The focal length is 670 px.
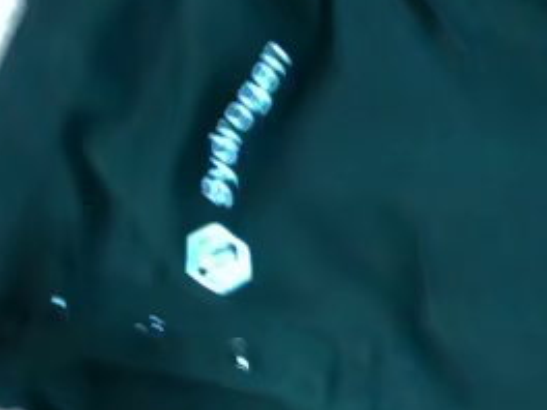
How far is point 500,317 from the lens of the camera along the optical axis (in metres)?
0.243

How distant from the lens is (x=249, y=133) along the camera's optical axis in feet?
0.849

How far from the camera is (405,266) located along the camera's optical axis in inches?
9.92

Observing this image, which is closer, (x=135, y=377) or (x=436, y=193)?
(x=436, y=193)

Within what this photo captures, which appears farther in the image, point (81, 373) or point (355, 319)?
point (81, 373)

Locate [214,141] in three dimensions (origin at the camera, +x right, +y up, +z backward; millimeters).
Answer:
(-23, 25, -258)

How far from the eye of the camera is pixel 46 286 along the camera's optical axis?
0.286 meters

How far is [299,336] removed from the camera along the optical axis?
25.8 cm

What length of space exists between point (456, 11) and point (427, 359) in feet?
0.425

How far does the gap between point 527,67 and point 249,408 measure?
0.542 feet

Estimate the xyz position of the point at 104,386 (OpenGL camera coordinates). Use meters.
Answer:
(-0.068, -0.073, -0.277)

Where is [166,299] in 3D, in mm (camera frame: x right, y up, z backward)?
(-42, -37, -271)

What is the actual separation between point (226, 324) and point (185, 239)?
3.7 cm

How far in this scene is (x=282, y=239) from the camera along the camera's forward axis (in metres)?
0.260

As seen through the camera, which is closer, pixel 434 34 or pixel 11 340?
pixel 434 34

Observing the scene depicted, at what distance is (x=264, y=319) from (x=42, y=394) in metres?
0.097

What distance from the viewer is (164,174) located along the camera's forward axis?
0.259 m

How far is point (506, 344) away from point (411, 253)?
0.046 m

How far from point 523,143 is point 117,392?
0.185 m

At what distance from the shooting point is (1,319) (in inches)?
11.37

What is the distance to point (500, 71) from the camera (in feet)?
0.796
